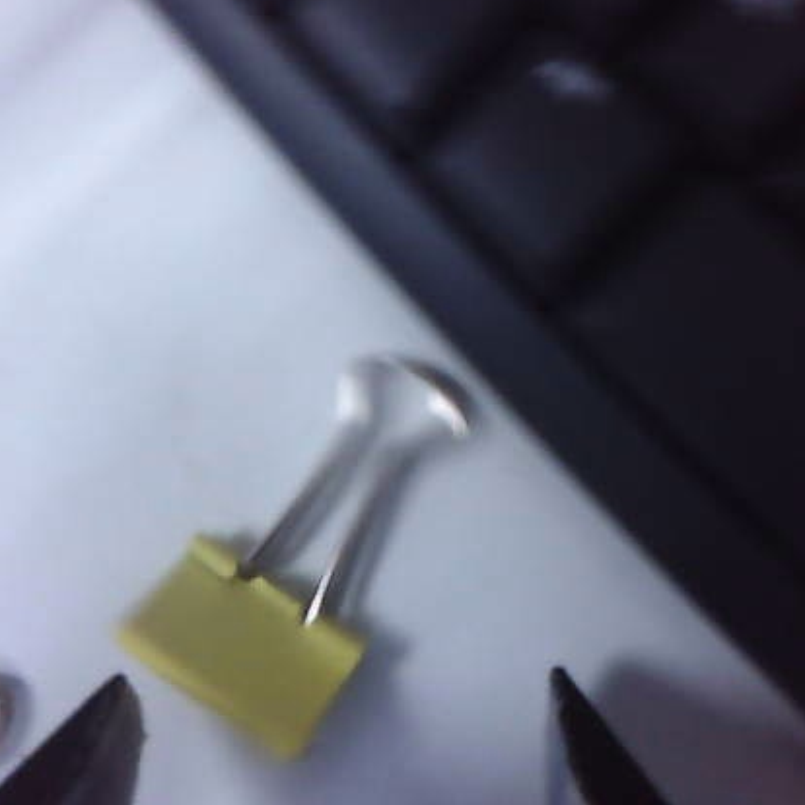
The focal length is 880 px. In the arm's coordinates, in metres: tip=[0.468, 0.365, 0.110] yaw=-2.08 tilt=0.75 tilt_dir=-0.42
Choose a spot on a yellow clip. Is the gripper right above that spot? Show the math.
Yellow clip: at (249, 644)
Where the gripper would land: (368, 663)
Gap right in the picture ≈ -0.014 m
Gap up in the picture ≈ 0.002 m
Picture right, in the arm's axes = (cos(yaw), sin(yaw)) = (cos(-2.08), sin(-2.08)) = (-0.487, -0.873)
Picture up, in the arm's axes = (-sin(yaw), cos(yaw)) = (0.873, -0.487)
Move = gap right × picture right + gap up × picture up = -0.014 × (-0.487, -0.873) + 0.002 × (0.873, -0.487) = (0.009, 0.011) m
Target = tip + move = (0.468, 0.365) + (0.009, 0.011) = (0.477, 0.376) m
Distance to move = √(0.009² + 0.011²) = 0.014 m
Lined up (within 0.02 m)? 0.014 < 0.02, so yes
